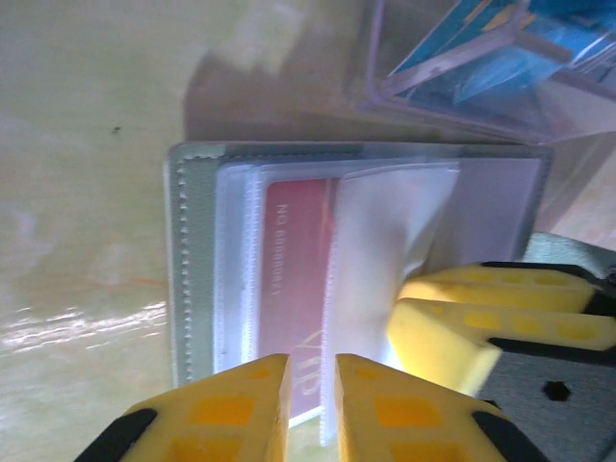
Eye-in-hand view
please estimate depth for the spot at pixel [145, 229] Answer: The camera is 9.5 cm from the spot at pixel [145, 229].
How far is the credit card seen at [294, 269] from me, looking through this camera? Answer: 11.0 cm or so.
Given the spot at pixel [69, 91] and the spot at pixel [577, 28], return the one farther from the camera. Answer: It's the spot at pixel [577, 28].
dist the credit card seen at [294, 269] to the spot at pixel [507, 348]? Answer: Estimated: 6.0 cm.
